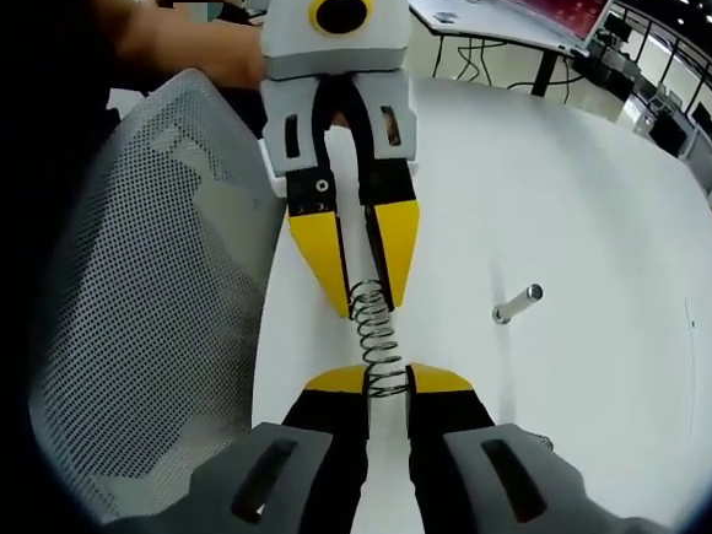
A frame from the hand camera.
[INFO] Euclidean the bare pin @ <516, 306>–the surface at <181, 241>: 0.255 m.
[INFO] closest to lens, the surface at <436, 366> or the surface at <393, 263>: The surface at <393, 263>.
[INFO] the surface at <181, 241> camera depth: 0.173 m.
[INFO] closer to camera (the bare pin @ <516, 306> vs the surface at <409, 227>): The surface at <409, 227>.
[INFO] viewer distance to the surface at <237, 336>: 0.217 m.
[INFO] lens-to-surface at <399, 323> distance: 0.195 m.
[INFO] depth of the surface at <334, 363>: 0.186 m.
